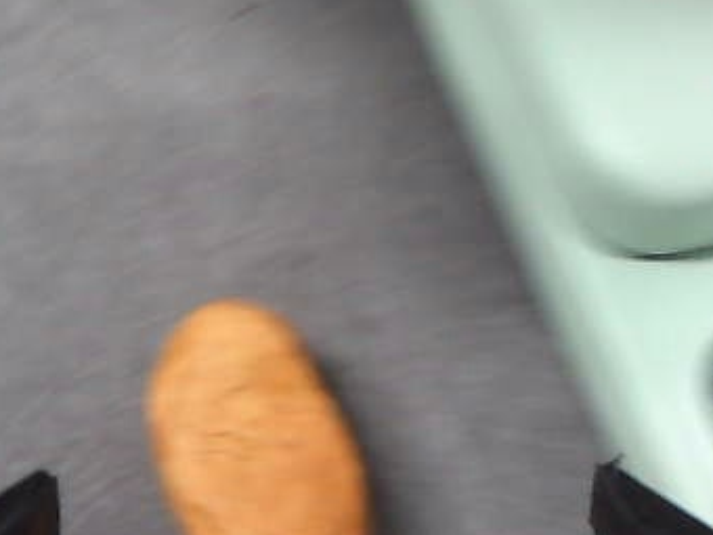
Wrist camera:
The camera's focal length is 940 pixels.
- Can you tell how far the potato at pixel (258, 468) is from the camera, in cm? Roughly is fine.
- About 24 centimeters.
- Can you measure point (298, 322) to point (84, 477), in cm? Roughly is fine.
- Roughly 8 centimeters.
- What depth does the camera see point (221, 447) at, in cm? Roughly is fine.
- The camera is 25 centimeters from point (221, 447).
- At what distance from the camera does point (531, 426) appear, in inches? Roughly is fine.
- It's roughly 12 inches from the lens.
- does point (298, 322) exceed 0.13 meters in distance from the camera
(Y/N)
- Y.
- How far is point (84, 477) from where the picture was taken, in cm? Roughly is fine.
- About 28 centimeters from the camera.
